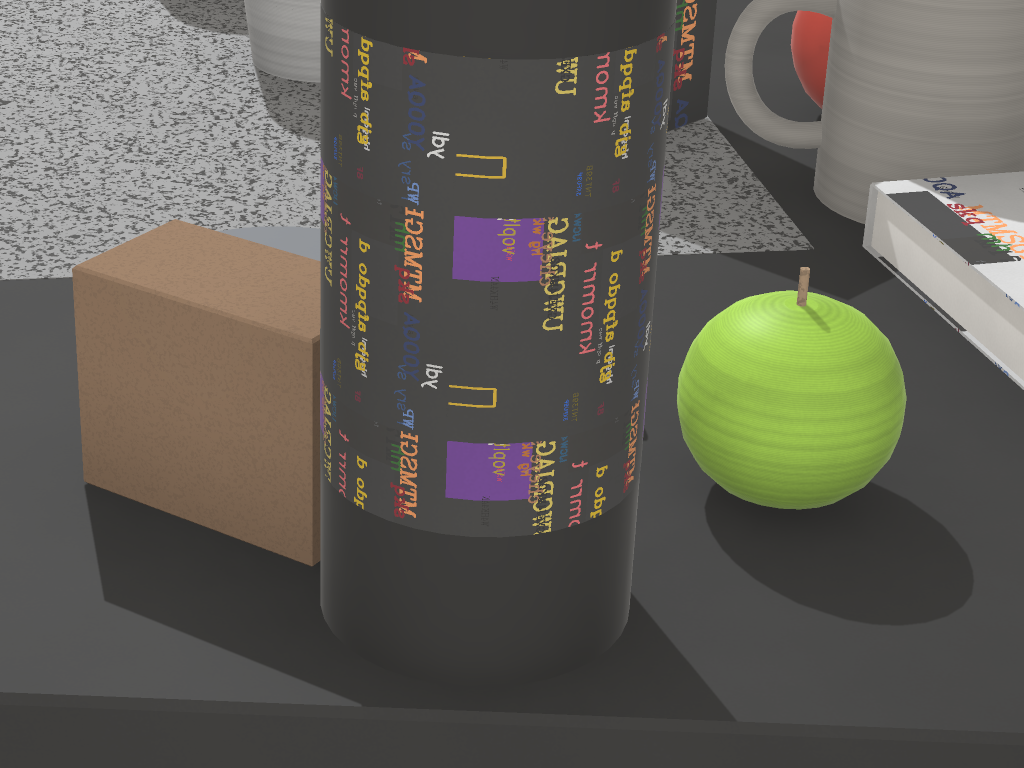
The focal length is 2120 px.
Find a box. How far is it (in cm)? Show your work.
Location: (204, 382)
Edges: (195, 225), (197, 523)
Size in the image = √((197 − 195)² + (523 − 225)²) = 298 px
Real size ≈ 7.9 cm
Distance from the camera = focal length × real size ÷ size in the image = 2120 × 7.9 ÷ 298 = 56.2 cm
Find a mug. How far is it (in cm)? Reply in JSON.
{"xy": [897, 92], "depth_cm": 72.8}
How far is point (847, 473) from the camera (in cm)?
54.4
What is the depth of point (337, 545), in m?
0.492
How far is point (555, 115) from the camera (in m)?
0.428
